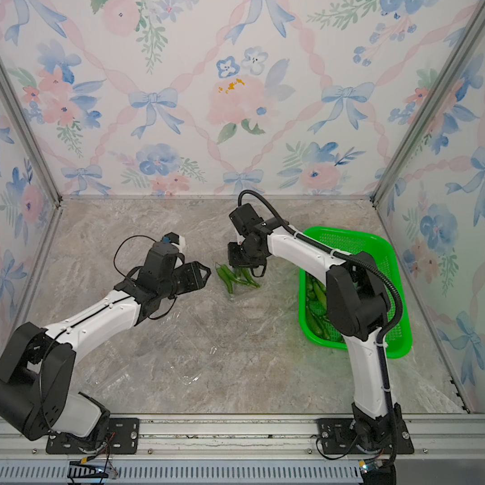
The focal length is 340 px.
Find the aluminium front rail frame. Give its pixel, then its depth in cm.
(161, 437), 77.4 cm
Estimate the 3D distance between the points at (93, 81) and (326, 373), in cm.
99.3
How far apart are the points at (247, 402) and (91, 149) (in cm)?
88.4
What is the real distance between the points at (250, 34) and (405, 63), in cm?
42.7
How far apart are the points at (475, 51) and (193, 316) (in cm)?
98.6
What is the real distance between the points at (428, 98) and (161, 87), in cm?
75.8
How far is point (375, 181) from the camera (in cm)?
121.5
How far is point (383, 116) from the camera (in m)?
1.020
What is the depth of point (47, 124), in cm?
103.1
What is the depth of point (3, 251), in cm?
95.0
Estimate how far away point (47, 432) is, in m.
0.463
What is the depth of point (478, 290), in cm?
82.2
